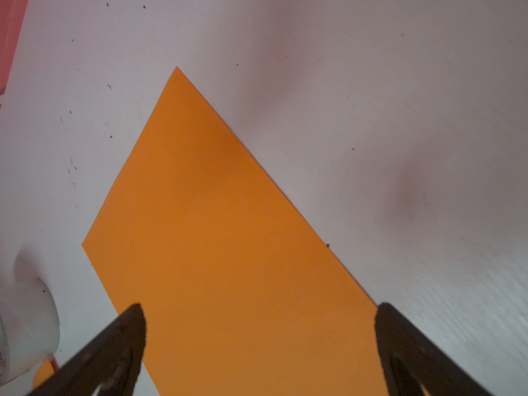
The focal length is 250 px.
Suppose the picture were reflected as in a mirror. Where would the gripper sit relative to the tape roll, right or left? left
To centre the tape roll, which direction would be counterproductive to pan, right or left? right
